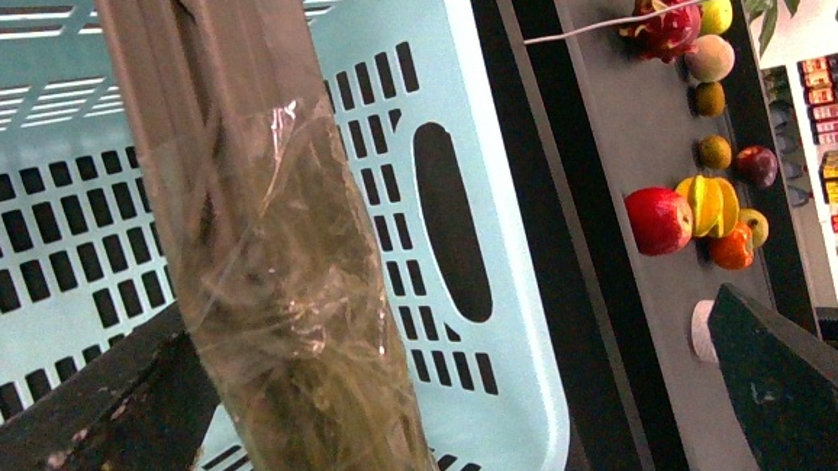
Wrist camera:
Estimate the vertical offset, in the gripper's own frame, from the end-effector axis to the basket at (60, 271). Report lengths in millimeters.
In the tool frame, the vertical correction needed to align with the basket at (60, 271) is 128 millimetres down.
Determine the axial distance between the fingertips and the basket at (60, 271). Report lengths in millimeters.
In the pointing direction, the distance still to close between the jaws and the basket is 171 millimetres.
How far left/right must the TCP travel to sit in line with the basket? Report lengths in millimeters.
The side offset from the fingertips to the basket works out to 203 millimetres to the left.
